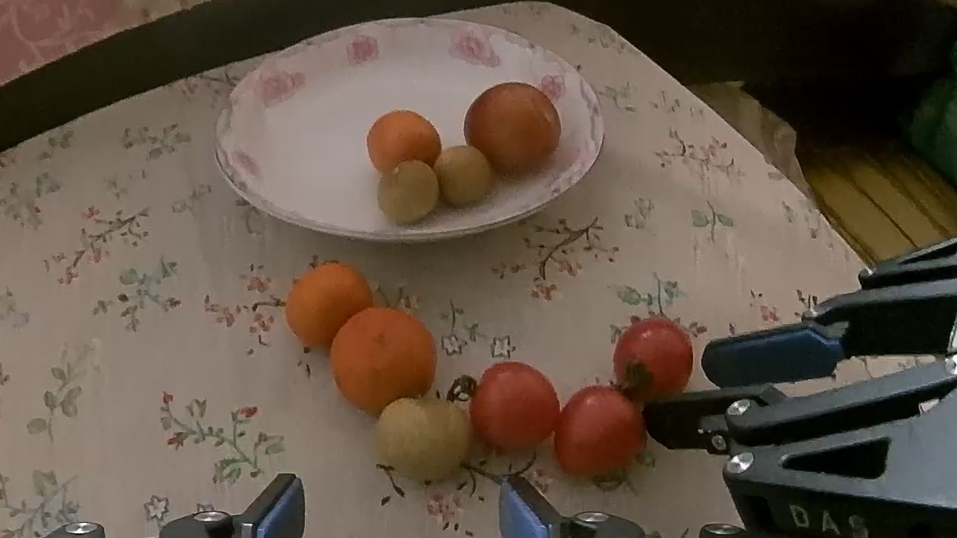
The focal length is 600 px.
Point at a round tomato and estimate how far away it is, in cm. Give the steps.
Position in the image: (598, 438)
Edges: (600, 385), (600, 475)
Span in the image = 475 - 385 = 90 px
Physical span ≈ 2.9 cm
Depth = focal length × physical span / span in the image = 600 × 2.9 / 90 = 19.3 cm
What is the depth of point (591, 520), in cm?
10.6
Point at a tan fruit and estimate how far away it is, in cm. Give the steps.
Position in the image: (408, 190)
Edges: (380, 209), (436, 175)
Span in the image = √((436 - 380)² + (209 - 175)²) = 66 px
Physical span ≈ 2.7 cm
Depth = focal length × physical span / span in the image = 600 × 2.7 / 66 = 24.5 cm
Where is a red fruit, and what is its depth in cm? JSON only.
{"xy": [652, 351], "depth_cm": 18.9}
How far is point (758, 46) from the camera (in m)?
0.50
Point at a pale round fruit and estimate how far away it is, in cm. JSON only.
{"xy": [462, 168], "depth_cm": 24.2}
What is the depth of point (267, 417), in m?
0.21
